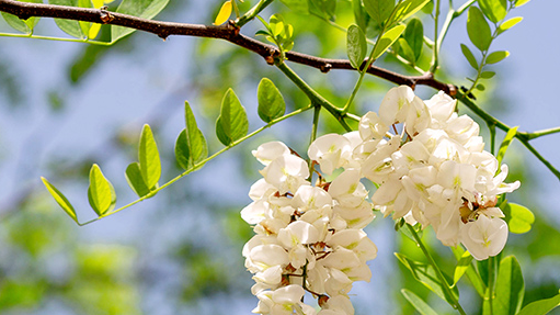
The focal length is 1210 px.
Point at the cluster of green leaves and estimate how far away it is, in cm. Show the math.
Pixel: (184, 149)
Edge pixels: (60, 207), (284, 100)
Size in the image = sqrt((284 - 60)**2 + (207 - 100)**2) = 248 px
Physical size ~ 8.5 cm
Depth = focal length * physical size / size in the image = 1210 * 8.5 / 248 = 41.5 cm
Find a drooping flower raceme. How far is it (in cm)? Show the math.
Pixel: (342, 204)
Edge pixels: (255, 310), (476, 125)
Size in the image = sqrt((476 - 255)**2 + (310 - 125)**2) = 288 px
Physical size ~ 8.9 cm
Depth = focal length * physical size / size in the image = 1210 * 8.9 / 288 = 37.4 cm
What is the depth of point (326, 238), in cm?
37.5
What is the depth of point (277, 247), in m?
0.376
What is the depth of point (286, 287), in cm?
37.6
